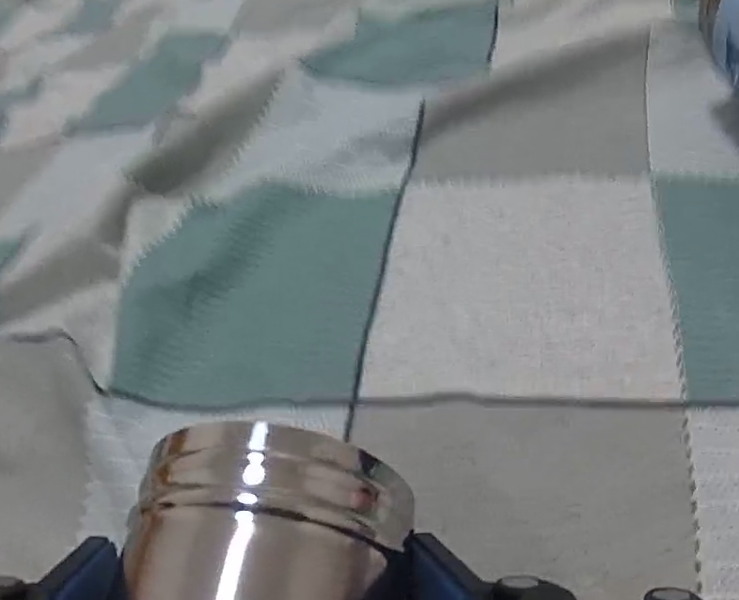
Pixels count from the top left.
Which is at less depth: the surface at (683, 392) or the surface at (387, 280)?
The surface at (683, 392).

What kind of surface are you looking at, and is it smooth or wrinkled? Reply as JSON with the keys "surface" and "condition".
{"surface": "fabric cover", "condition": "wrinkled"}

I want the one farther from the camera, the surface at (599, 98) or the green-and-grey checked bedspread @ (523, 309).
The surface at (599, 98).

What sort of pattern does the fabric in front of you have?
Checks or patchwork squares

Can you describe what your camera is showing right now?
A shiny, rounded metal object sits between dark gripper parts at the bottom, in front of a rumpled green, grey and off-white fabric, with part of a bluish object at the top right.

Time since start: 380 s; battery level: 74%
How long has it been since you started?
380 s

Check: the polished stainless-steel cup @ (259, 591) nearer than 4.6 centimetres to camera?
No.

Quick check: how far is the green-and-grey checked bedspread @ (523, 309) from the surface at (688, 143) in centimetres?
11.4 centimetres.

